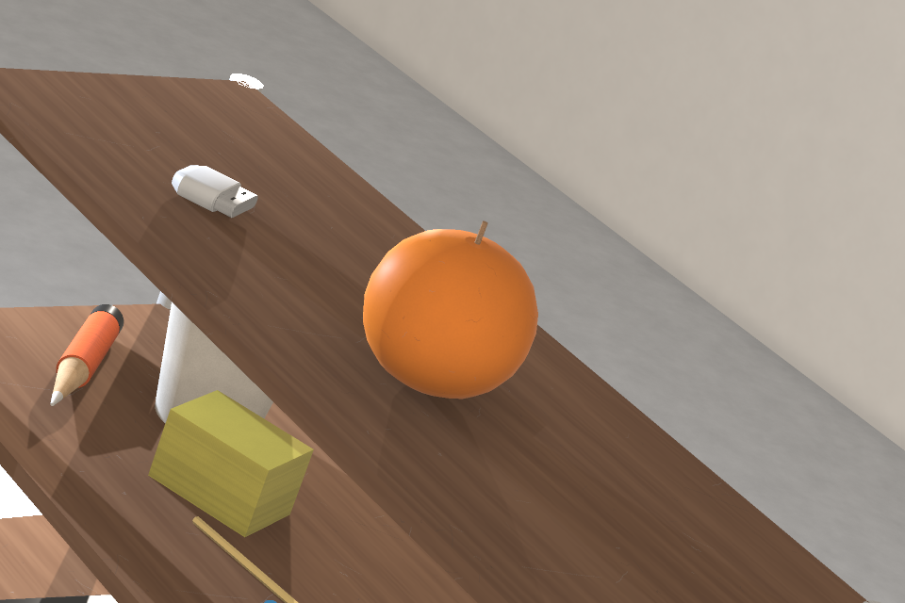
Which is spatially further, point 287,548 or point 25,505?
point 25,505

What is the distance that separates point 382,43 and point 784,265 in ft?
3.950

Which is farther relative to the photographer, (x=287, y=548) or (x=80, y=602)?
(x=80, y=602)

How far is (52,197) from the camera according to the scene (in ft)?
12.873

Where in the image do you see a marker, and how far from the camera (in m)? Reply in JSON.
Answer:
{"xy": [87, 350], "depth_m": 1.230}

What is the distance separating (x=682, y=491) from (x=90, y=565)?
10.99 inches

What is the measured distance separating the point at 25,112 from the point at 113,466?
0.587ft

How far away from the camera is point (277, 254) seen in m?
1.109

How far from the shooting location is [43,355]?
4.100ft

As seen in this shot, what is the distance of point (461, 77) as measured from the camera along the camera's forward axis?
4989 mm

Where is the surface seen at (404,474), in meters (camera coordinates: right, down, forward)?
(-0.019, 0.070, 0.957)

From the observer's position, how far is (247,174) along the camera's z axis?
1.184m

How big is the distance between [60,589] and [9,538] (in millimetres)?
51

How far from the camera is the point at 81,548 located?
1106 millimetres

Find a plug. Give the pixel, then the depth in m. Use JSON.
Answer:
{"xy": [213, 190], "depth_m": 1.123}

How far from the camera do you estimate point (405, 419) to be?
3.284ft

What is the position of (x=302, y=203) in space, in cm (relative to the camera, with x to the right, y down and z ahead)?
(-7.4, -4.9, 117.5)

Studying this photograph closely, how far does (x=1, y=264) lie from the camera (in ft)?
11.944

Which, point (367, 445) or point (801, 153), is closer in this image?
point (367, 445)
